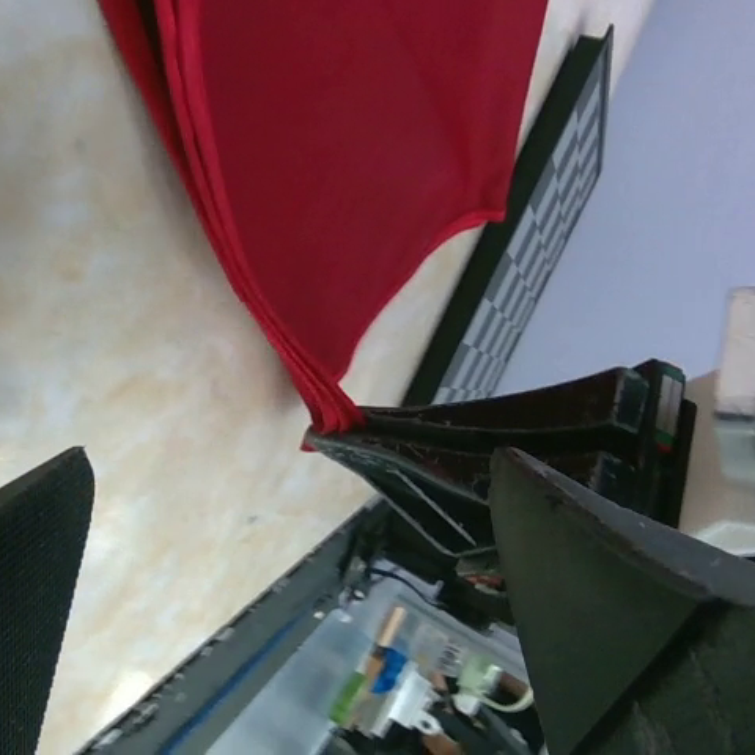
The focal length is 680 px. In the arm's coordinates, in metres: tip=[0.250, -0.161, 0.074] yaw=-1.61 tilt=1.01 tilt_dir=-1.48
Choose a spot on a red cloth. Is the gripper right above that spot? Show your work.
Red cloth: at (337, 109)
Where the gripper would land: (83, 360)
Offset right in the image ≈ 0.114 m
Offset up in the image ≈ 0.028 m
Image right, in the arm's axes = (cos(yaw), sin(yaw)) = (cos(-1.61), sin(-1.61)) = (-0.039, -0.999)
Image up, in the arm's axes = (-sin(yaw), cos(yaw)) = (0.999, -0.039)
Move = offset right * image right + offset up * image up = 0.114 * (-0.039, -0.999) + 0.028 * (0.999, -0.039) = (0.024, -0.115) m
New position = tip + move = (0.250, -0.161) + (0.024, -0.115) = (0.274, -0.276) m
Distance to move = sqrt(0.024^2 + (-0.115)^2) = 0.117 m
Lined up (within 0.02 m)? 0.117 >= 0.02, so no
